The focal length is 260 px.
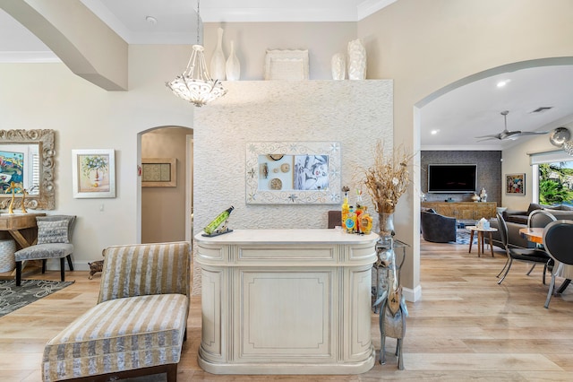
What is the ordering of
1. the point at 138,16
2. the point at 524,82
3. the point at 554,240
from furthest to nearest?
the point at 524,82, the point at 138,16, the point at 554,240

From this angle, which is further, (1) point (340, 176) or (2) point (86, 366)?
(1) point (340, 176)

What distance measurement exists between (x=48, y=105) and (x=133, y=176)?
183 cm

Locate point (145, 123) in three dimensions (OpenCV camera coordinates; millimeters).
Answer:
(-2283, -1094, 4262)

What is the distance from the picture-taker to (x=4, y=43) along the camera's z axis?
400 cm

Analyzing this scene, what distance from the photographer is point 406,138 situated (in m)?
3.26

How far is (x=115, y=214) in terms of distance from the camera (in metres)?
4.31

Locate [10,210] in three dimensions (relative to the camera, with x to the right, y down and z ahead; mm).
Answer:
(-4283, 298, 4082)

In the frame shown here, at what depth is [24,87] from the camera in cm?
431

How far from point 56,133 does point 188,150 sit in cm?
203

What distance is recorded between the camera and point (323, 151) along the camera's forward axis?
11.0ft

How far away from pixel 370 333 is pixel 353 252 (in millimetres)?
683

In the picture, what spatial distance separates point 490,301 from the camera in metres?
3.24

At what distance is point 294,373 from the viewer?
1.93 meters

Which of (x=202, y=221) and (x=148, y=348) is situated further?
(x=202, y=221)

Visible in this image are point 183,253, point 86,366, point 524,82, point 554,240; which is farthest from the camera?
point 524,82

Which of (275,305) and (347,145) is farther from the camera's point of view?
(347,145)

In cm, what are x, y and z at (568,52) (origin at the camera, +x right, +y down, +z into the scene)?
(250, -123, 234)

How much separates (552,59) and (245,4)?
3408 mm

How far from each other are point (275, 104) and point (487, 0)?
245cm

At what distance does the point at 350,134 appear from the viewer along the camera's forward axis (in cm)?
336

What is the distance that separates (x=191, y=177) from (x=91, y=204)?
1.68 m

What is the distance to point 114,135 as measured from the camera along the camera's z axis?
4.31 metres
